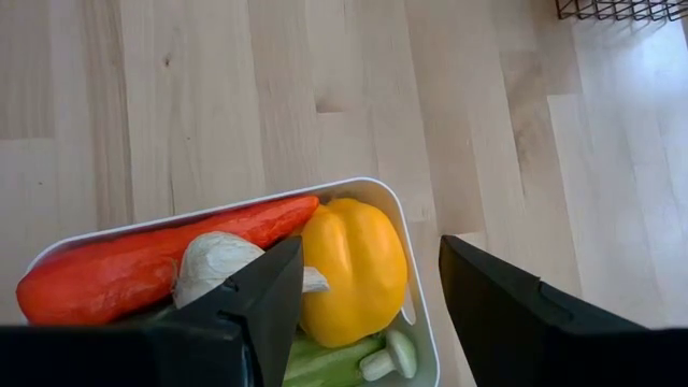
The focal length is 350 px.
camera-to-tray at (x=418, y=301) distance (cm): 21.3
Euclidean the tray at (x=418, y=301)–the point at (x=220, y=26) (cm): 26.0
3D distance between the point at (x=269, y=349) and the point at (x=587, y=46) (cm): 45.9
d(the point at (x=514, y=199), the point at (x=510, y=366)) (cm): 28.9
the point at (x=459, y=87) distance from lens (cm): 33.1
